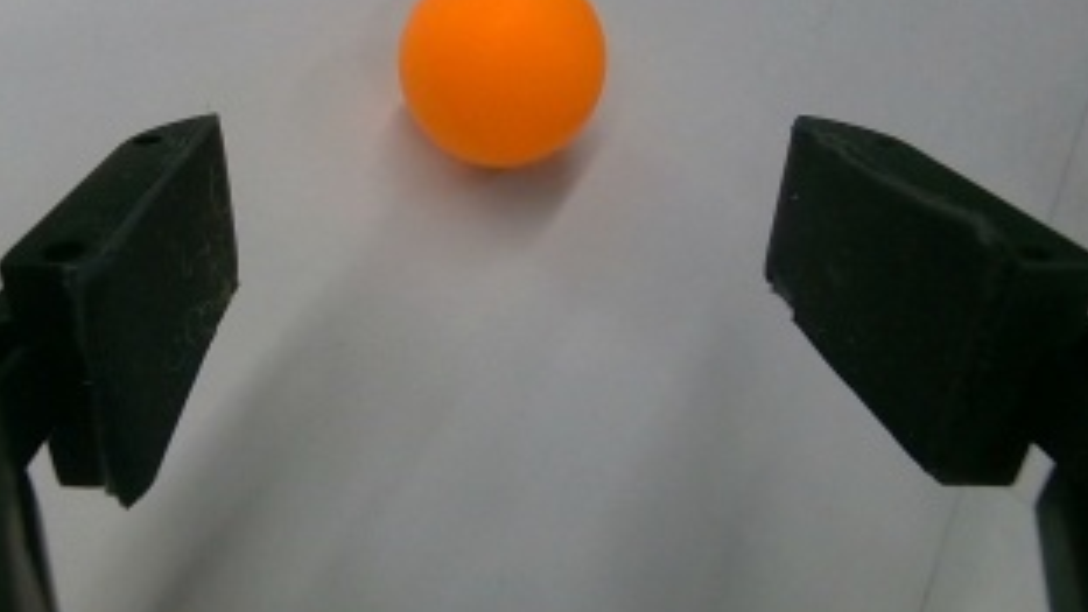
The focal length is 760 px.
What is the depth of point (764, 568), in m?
0.132
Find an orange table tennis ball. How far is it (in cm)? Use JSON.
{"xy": [502, 33], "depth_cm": 13.1}
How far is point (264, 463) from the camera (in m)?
0.126
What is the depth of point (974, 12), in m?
0.214
